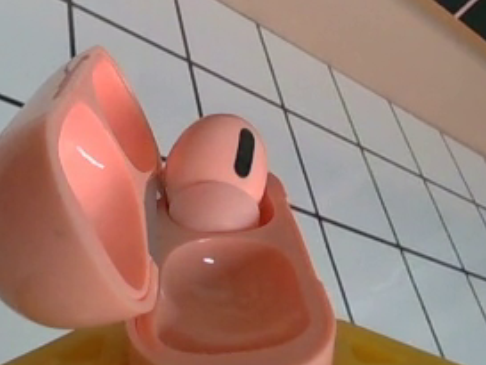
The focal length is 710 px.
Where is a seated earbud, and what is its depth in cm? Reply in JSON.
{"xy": [216, 171], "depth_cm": 9.5}
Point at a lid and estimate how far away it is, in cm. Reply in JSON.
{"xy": [61, 193], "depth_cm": 6.5}
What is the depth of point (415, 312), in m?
0.507
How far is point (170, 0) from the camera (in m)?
0.532
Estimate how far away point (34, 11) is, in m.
0.408
